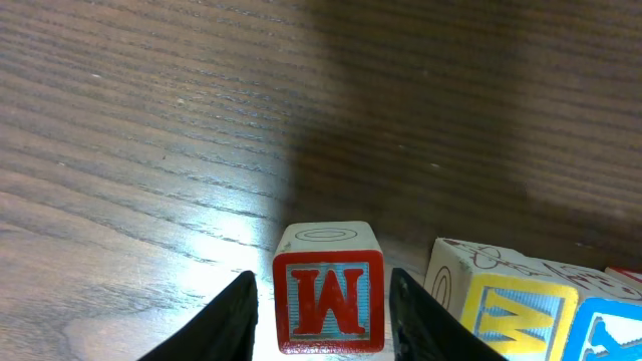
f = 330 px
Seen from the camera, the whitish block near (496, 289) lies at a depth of 3 inches.
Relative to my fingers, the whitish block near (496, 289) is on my right.
